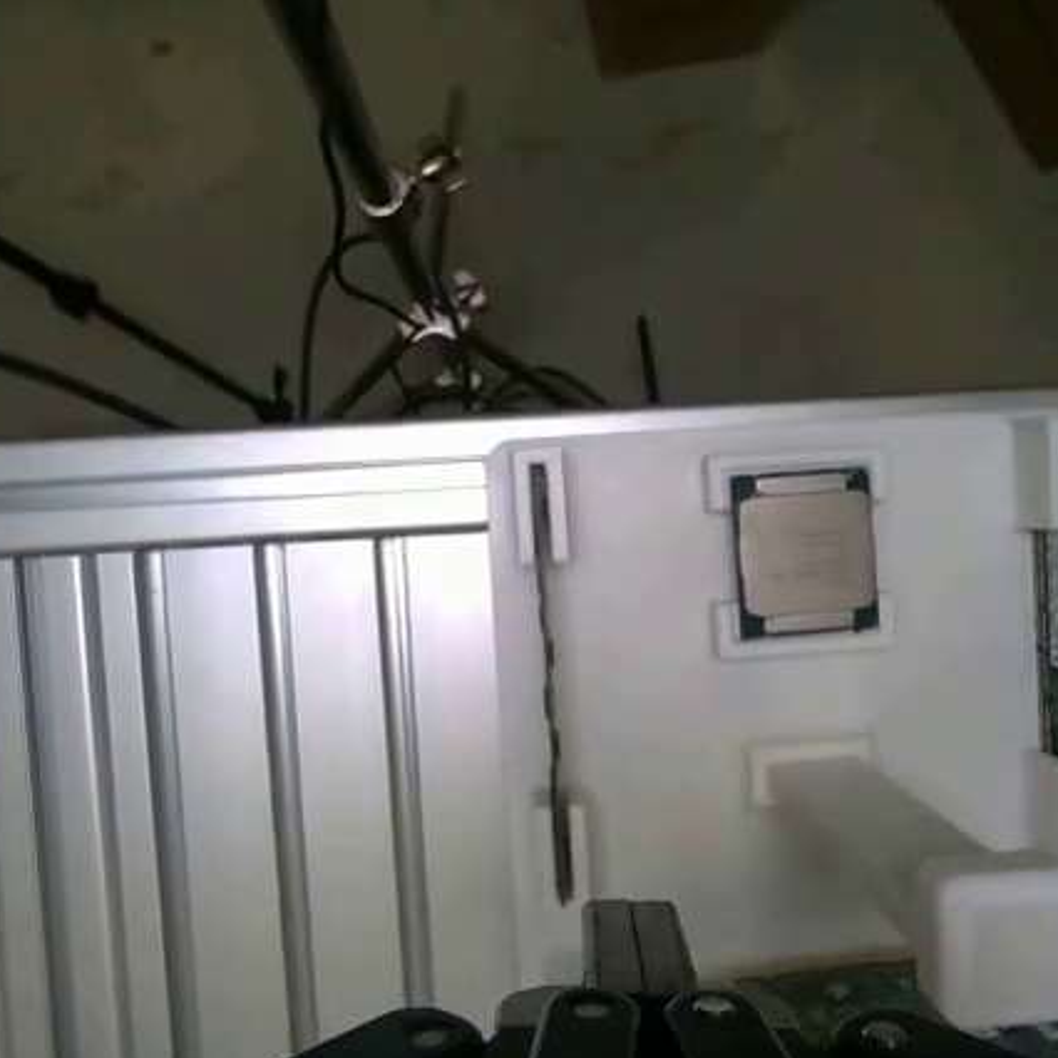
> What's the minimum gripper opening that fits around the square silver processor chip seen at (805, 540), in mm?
roughly 42 mm
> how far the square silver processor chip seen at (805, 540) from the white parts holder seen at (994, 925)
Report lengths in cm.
roughly 14.7 cm
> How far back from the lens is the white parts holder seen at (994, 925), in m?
roughly 0.181 m
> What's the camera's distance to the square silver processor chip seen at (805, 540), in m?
roughly 0.308 m
